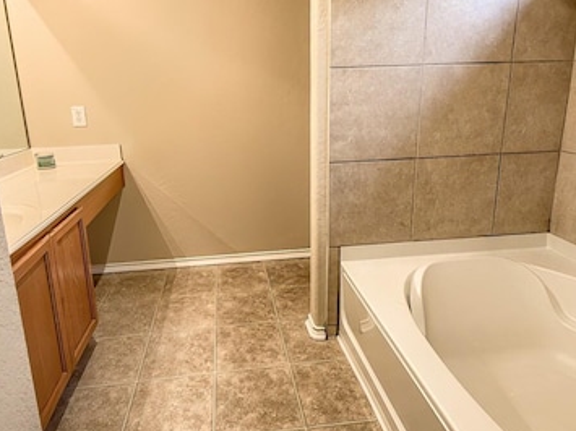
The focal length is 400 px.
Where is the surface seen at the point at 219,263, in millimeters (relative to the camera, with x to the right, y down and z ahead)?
(-491, 331, 2852)

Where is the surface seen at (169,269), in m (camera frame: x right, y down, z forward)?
(-0.83, 0.37, 2.79)

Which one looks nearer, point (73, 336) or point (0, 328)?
point (0, 328)

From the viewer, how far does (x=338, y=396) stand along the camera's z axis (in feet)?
5.60

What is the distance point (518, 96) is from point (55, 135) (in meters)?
2.57

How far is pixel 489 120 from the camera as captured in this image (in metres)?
1.77

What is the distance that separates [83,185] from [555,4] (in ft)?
7.36

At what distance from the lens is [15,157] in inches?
88.1

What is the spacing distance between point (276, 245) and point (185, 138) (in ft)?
3.25

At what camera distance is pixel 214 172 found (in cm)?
265

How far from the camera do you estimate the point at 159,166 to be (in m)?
2.58

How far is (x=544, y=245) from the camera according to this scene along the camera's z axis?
1.99 m

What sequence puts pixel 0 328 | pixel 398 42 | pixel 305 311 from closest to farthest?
1. pixel 0 328
2. pixel 398 42
3. pixel 305 311

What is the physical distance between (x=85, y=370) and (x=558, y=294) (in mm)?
2096

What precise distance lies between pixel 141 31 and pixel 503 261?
2313 mm

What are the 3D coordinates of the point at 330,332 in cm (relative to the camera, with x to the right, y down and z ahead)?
(21, 59, 207)

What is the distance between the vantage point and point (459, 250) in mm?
1940

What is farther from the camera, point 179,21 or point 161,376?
point 179,21

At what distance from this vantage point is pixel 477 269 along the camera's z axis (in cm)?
176

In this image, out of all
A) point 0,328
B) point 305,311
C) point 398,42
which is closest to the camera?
point 0,328

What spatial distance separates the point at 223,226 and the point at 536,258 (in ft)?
6.02

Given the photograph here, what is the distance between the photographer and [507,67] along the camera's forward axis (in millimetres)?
1704

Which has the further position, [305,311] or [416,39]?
[305,311]
